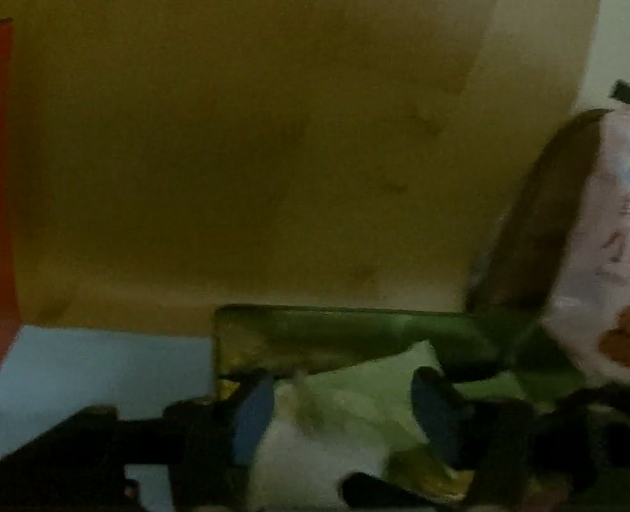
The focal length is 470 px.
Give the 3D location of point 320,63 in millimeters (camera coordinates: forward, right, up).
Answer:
(247, 2, 108)

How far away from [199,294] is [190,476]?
24.5cm

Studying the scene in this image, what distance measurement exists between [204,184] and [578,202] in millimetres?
282

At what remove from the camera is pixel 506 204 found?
33.9cm

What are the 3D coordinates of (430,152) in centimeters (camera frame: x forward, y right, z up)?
(29.1, 7.4, 6.7)

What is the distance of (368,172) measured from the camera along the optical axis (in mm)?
292

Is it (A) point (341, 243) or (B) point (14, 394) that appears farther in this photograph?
(A) point (341, 243)

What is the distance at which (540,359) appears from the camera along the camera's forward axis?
0.861ft

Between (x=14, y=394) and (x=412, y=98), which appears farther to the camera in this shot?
(x=412, y=98)

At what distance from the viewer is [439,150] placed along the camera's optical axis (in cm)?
29.2

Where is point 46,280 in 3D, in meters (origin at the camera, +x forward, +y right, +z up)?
(0.272, -0.178, -0.015)

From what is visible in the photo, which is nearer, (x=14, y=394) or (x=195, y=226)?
(x=14, y=394)

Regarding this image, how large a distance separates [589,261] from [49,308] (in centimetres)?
39.1

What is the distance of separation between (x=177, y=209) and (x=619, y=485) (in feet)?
0.873

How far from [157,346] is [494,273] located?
0.275 m

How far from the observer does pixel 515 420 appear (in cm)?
8.4

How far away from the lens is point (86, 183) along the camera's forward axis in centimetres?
25.3

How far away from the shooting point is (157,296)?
29.8 cm

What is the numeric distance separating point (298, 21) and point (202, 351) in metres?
0.209

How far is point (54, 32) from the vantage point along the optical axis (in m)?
0.201

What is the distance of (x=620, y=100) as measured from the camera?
1.029ft
